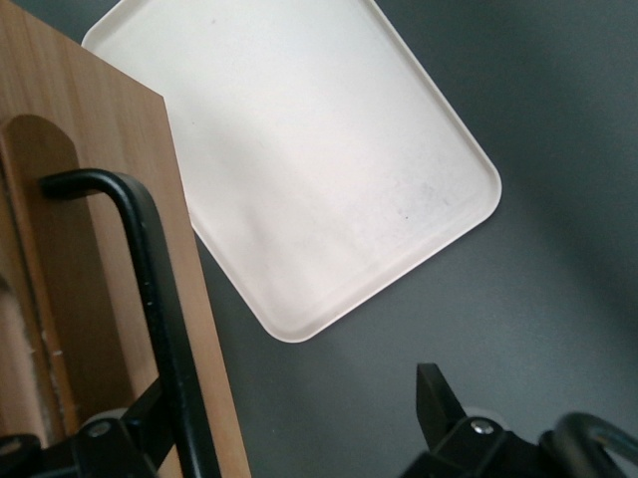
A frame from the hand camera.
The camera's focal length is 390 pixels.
[request] what depth is pixel column 553, row 123 at
(Unit: cm) No need to be exact. Spell it out.
[reply] Thirty-five centimetres.
[request] How much distance lies between pixel column 599, row 457 and pixel column 603, row 277, point to point (cm)? No need to be exact. Spell it out.
[reply] Thirty-four centimetres.
[request] What depth does the camera see the black handle at column 151, row 300 at (cm)? No need to be exact. Spell it out.
[reply] Twelve centimetres.
[request] Estimate depth: pixel column 531, row 60. (Unit: cm) No need to be exact. Spell it out.
[reply] Thirty-four centimetres.
[request] Need the closer of pixel column 186, row 284 and pixel column 369, row 73 to the camera.
[reply] Pixel column 186, row 284.
